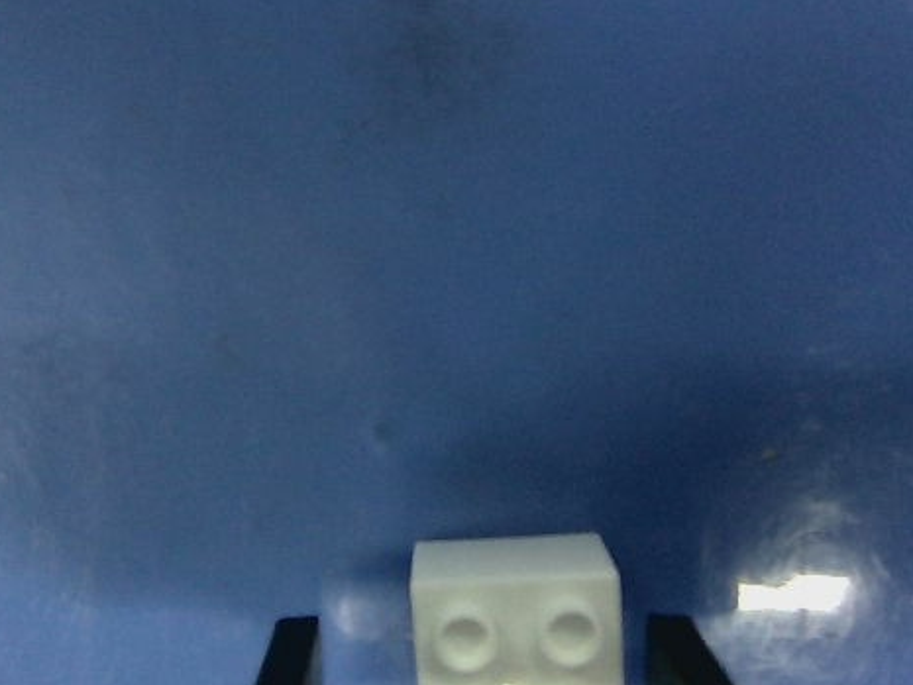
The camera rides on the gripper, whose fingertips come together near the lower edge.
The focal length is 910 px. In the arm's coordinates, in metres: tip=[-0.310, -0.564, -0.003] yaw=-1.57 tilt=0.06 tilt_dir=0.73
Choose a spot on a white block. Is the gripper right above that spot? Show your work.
White block: pixel (515, 680)
Spot straight below the gripper: (492, 656)
Gap right in the image ≈ 0.003 m
Gap up in the image ≈ 0.004 m
Image right, in the arm's axes = (cos(yaw), sin(yaw)) = (cos(-1.57), sin(-1.57)) = (0.001, -1.000)
Image up, in the arm's axes = (-sin(yaw), cos(yaw)) = (1.000, 0.001)
Move = gap right * image right + gap up * image up = 0.003 * (0.001, -1.000) + 0.004 * (1.000, 0.001) = (0.004, -0.003) m
New position = tip + move = (-0.310, -0.564) + (0.004, -0.003) = (-0.306, -0.567) m
Distance to move = sqrt(0.004^2 + (-0.003)^2) = 0.005 m
Lined up (within 0.02 m)? 0.005 < 0.02, so yes
